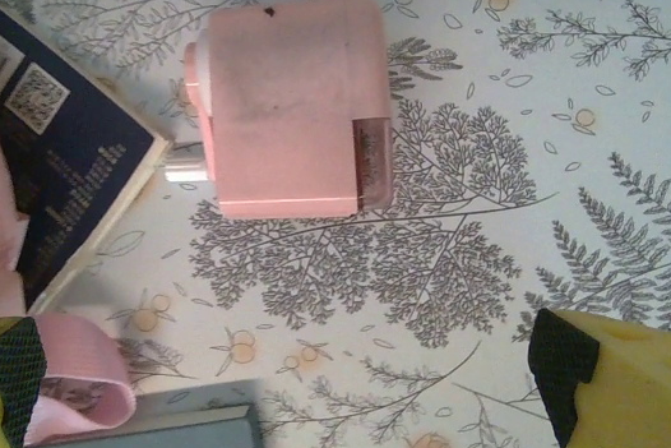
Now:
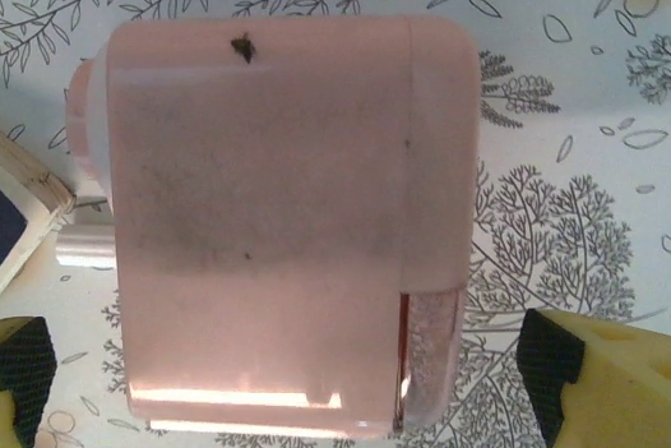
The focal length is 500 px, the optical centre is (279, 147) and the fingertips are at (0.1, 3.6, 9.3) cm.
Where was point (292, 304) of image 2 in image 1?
[298, 131]
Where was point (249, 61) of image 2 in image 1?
[272, 17]
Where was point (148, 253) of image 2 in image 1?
[228, 110]
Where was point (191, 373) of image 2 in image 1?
[251, 177]
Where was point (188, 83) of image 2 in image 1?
[245, 28]
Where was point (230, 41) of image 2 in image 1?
[264, 9]
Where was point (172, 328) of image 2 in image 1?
[241, 151]
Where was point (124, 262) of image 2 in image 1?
[217, 117]
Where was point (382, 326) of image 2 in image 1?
[344, 138]
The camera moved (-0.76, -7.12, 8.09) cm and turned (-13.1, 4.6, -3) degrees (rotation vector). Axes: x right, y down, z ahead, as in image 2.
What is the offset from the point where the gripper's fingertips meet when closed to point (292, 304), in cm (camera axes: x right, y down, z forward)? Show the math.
In image 1: (298, 131)
Lens distortion: small
Corrected for the turn = (298, 131) rotated by (13.1, -4.6, 3) degrees = (262, 14)
Parallax in y = 14 - 304 = -290 px
Pixels from centre = 14 - 147 = -133 px
Depth = (focal length * move down - pixels from centre * move ahead) / parallax = (500 * (-7.12) - (-133) * 8.09) / (-290) = (-3560 - (-1075.97)) / (-290) = -2484.03 / (-290) = 8.6 cm
Right of the camera = (x - centre x) * depth / focal length = (292 - 279) * 8.6 / 500 = 0.2 cm
Down from the camera = (y - centre y) * depth / focal length = (304 - 147) * 8.6 / 500 = 2.7 cm
Offset = (right, down, depth) - fingertips = (0.2, 2.7, 8.6) - (0.1, 3.6, 9.3) = (0.1, -0.9, -0.7) cm
If I closed now, would that point be between the fingertips? maybe
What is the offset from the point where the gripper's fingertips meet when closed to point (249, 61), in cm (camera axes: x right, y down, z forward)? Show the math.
In image 1: (272, 17)
Lens distortion: small
Corrected for the turn = (272, 17) rotated by (13.1, -4.6, 3) degrees = (240, -117)
Parallax in y = -117 - 61 = -178 px
Pixels from centre = -117 - 147 = -264 px
Depth = (focal length * move down - pixels from centre * move ahead) / parallax = (500 * (-7.12) - (-264) * 8.09) / (-178) = (-3560 - (-2135.76)) / (-178) = -1424.24 / (-178) = 8.0 cm
Right of the camera = (x - centre x) * depth / focal length = (249 - 279) * 8.0 / 500 = -0.5 cm
Down from the camera = (y - centre y) * depth / focal length = (61 - 147) * 8.0 / 500 = -1.4 cm
Offset = (right, down, depth) - fingertips = (-0.5, -1.4, 8.0) - (0.1, 3.6, 9.3) = (-0.6, -5.0, -1.3) cm
If I closed now, would that point be between the fingertips? no
